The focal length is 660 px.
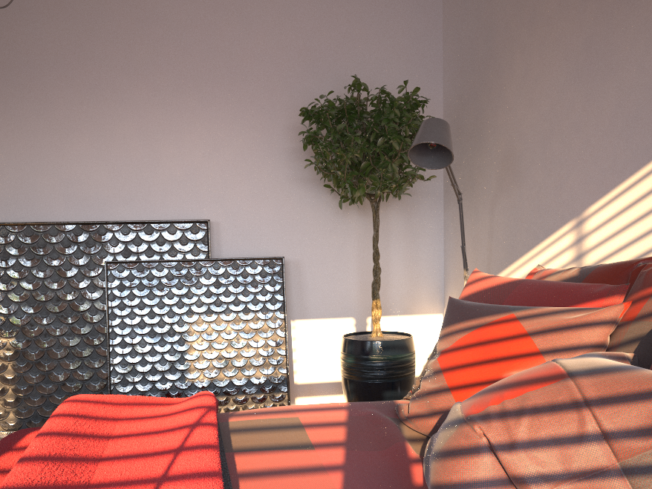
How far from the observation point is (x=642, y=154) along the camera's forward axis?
2432mm

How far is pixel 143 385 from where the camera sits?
3.65m

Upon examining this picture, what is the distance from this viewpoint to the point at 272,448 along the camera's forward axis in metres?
1.71

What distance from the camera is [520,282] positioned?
231 centimetres

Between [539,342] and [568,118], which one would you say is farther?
[568,118]

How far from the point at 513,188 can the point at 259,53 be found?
1737 mm

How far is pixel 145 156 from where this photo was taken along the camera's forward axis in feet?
12.8

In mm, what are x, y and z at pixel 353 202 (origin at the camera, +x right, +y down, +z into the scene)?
(162, -245, 3885)

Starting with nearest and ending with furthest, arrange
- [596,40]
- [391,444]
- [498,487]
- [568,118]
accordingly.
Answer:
[498,487]
[391,444]
[596,40]
[568,118]

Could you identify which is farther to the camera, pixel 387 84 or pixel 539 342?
pixel 387 84

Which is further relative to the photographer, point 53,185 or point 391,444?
point 53,185

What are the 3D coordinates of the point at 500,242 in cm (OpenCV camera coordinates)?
(92, -1, 352)

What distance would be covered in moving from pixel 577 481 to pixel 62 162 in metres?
3.40

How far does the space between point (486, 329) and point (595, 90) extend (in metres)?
1.25

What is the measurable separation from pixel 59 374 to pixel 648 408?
328cm

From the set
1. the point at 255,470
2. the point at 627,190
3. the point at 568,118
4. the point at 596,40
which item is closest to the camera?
the point at 255,470

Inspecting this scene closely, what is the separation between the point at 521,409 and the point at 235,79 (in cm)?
315

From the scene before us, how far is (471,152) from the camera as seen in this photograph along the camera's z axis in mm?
3861

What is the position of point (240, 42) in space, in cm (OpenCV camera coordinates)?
(-51, -120, 402)

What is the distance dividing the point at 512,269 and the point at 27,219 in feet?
8.89

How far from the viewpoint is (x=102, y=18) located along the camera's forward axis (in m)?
3.86

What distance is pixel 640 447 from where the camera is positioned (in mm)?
1173

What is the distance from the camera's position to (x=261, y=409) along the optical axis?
2124mm
